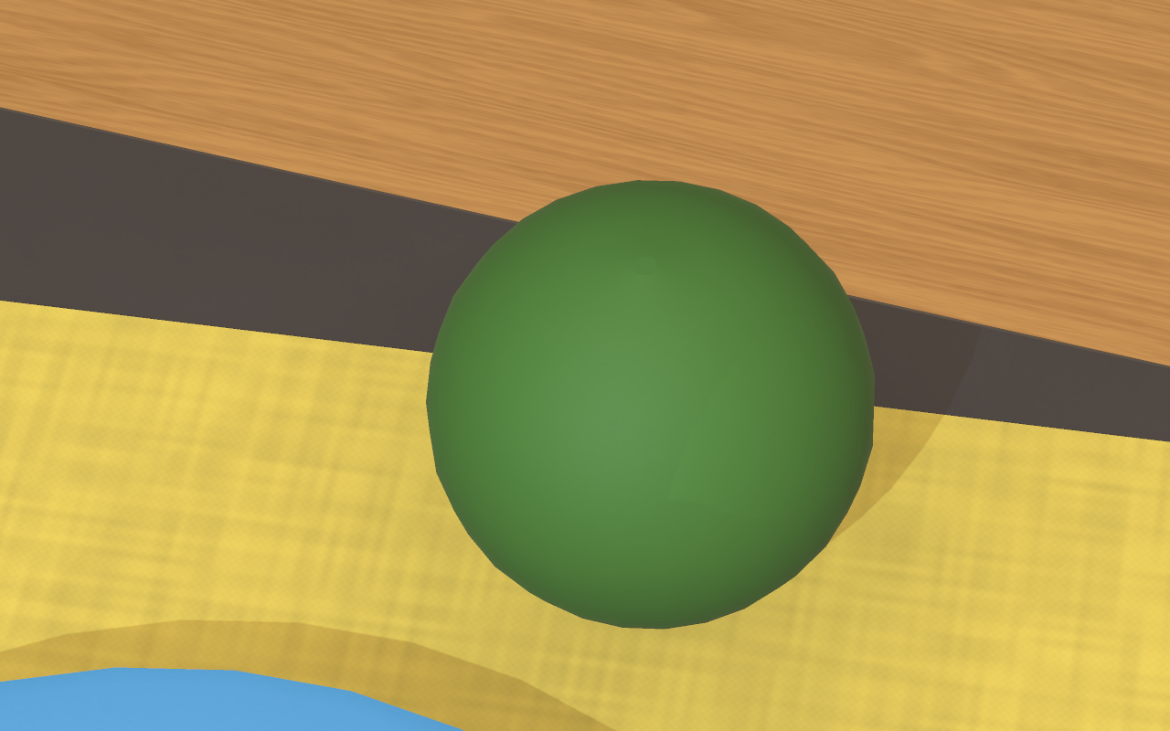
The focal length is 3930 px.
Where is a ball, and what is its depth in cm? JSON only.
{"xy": [651, 404], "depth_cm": 55.1}
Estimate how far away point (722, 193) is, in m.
0.580
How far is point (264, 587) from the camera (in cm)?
60.8
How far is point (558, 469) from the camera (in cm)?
55.5
